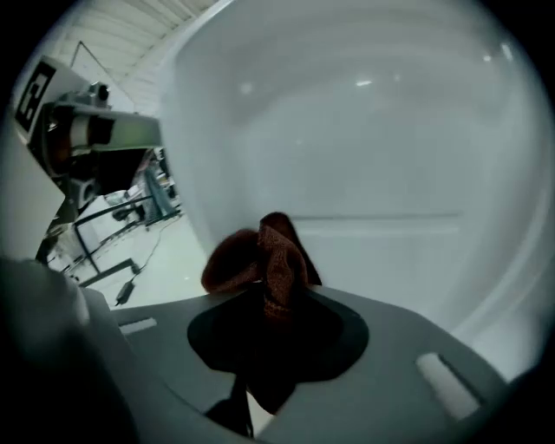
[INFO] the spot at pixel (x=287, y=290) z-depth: 88 mm
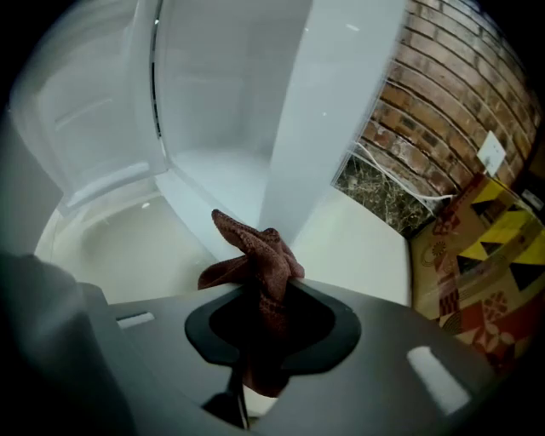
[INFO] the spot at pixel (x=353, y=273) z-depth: 213 mm
